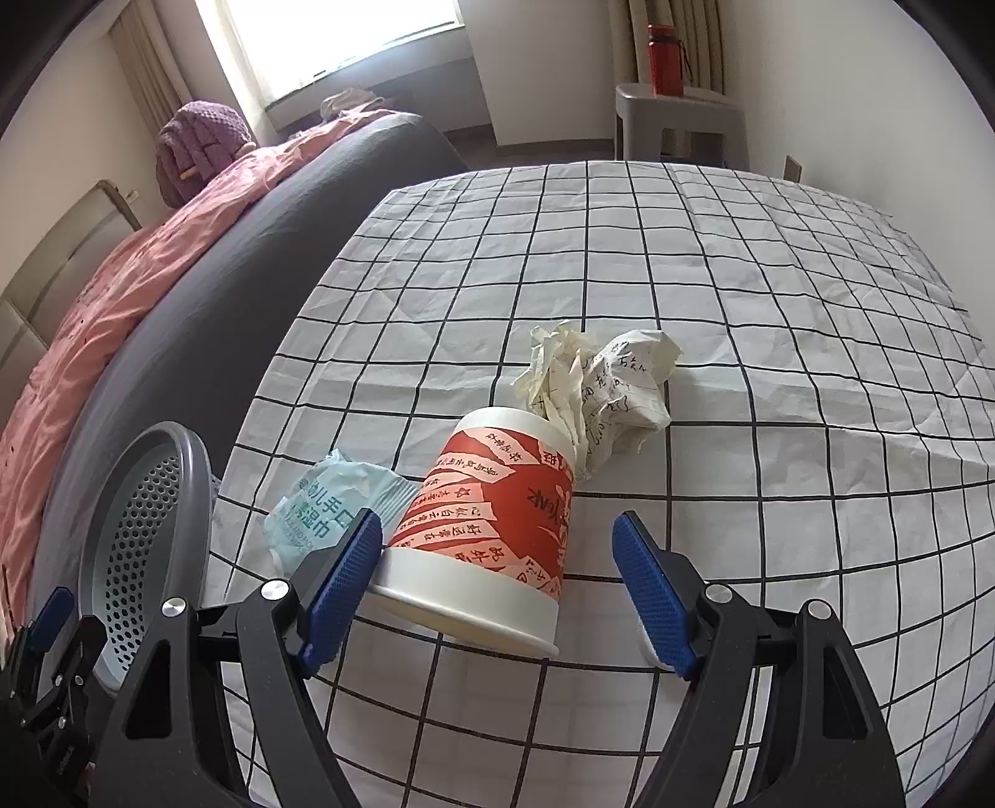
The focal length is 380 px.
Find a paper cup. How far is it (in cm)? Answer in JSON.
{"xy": [471, 565], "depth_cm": 9.8}
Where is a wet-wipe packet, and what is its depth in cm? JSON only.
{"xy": [309, 520], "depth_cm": 12.9}
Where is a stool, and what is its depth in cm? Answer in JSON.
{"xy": [644, 113], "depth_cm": 55.6}
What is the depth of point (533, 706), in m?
0.122
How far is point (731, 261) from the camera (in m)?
0.236
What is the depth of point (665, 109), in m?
0.533
